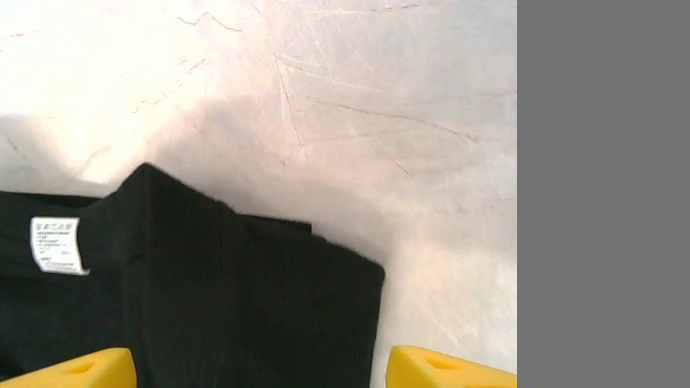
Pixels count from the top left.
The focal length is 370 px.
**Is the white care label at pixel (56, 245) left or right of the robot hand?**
left

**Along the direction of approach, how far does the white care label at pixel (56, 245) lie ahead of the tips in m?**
0.079 m

